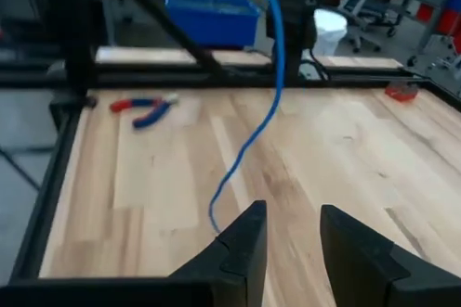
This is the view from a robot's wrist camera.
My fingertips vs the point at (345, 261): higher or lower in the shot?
Higher.

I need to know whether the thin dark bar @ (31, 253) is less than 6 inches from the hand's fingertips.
No.

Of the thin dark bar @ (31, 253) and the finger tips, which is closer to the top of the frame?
The finger tips.

